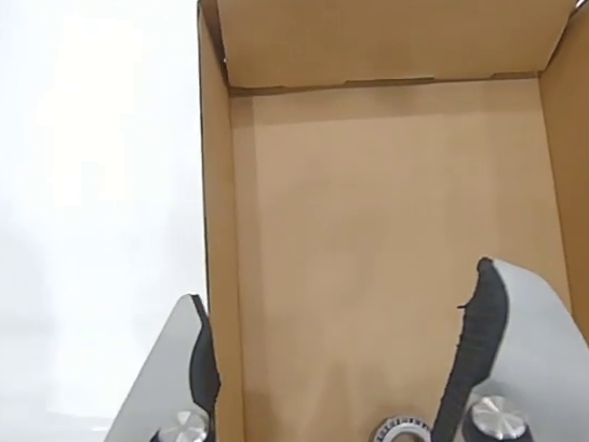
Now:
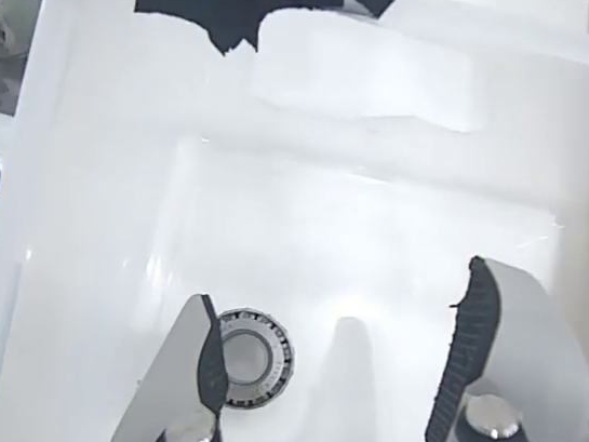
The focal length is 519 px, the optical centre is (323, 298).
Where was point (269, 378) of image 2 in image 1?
out of view
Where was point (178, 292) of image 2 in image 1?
out of view
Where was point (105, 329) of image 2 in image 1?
out of view
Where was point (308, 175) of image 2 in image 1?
out of view
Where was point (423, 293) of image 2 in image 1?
out of view
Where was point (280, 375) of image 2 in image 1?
out of view
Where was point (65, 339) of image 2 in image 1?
out of view
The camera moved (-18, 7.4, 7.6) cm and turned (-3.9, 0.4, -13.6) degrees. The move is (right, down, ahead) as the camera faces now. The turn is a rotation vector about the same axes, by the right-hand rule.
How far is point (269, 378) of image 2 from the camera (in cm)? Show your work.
In image 1: out of view, so can't triangulate
Depth ≈ 19.6 cm
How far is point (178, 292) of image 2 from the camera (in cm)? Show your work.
In image 1: out of view, so can't triangulate
Depth ≈ 20.9 cm
